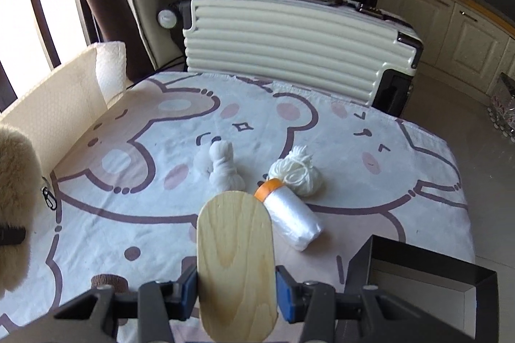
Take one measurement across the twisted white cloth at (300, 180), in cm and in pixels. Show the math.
Actual size ≈ 5.9 cm
Edge pixels: (283, 158), (312, 194)
Apparent size = sqrt((312 - 283)^2 + (194 - 158)^2) = 46 px
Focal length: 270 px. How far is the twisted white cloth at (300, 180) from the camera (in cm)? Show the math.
Distance from the camera = focal length * actual size / apparent size = 270 * 5.9 / 46 = 34.6 cm
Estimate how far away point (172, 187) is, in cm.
36.7
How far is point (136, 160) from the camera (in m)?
0.40
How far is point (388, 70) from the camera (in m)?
0.41
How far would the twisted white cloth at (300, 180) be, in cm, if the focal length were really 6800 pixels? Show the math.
Distance from the camera = focal length * actual size / apparent size = 6800 * 5.9 / 46 = 872.2 cm
